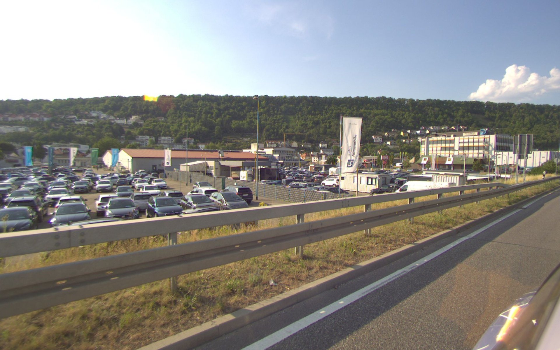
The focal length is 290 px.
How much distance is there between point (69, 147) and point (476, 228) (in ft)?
251

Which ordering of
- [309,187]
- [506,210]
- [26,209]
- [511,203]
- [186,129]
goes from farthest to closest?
[186,129]
[309,187]
[26,209]
[511,203]
[506,210]

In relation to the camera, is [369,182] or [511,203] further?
[369,182]

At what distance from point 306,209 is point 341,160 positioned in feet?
15.6

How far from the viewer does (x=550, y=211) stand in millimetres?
10232

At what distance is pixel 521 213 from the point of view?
9.71 meters

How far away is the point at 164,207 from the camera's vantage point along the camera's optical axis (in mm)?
18609

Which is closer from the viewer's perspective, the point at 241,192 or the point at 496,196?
the point at 496,196

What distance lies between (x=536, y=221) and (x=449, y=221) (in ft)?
9.60

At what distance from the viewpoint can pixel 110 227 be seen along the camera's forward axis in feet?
37.8

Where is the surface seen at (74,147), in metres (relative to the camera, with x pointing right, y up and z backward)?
(-44.57, 5.13, -64.04)

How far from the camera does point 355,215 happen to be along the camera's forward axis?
7.53m

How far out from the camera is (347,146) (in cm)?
2136

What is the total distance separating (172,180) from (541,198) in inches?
2441

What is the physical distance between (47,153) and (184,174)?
31.0 meters

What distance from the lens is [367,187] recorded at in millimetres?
42129

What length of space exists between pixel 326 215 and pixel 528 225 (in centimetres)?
530

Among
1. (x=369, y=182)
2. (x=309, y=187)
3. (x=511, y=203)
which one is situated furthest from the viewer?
(x=369, y=182)

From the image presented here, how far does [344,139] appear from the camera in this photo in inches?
837

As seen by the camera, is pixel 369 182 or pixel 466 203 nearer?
pixel 466 203

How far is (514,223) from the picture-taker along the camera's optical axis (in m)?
7.75

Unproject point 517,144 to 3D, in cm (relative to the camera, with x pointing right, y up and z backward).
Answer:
(2085, 224, -2503)

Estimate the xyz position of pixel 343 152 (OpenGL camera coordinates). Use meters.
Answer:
(4.95, 1.35, -21.30)
